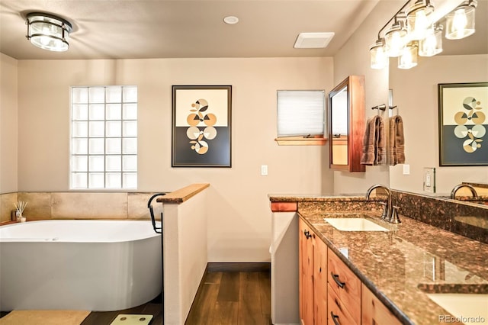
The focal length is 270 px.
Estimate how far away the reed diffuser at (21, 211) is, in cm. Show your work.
Edge pixels: (21, 201), (19, 222)
Physical size ≈ 25.9 cm
Apparent size = √((21 − 19)² + (222 − 201)²) = 21 px
Depth = focal length × physical size / apparent size = 270 × 25.9 / 21 = 333.0 cm
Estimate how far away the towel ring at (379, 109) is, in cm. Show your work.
Edge pixels: (371, 109), (386, 106)
Physical size ≈ 11.8 cm
Apparent size = √((386 − 371)² + (109 − 106)²) = 15 px
Depth = focal length × physical size / apparent size = 270 × 11.8 / 15 = 212.4 cm
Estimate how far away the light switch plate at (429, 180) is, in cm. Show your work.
Edge pixels: (429, 167), (429, 192)
Physical size ≈ 14.8 cm
Apparent size = 192 − 167 = 25 px
Depth = focal length × physical size / apparent size = 270 × 14.8 / 25 = 159.8 cm
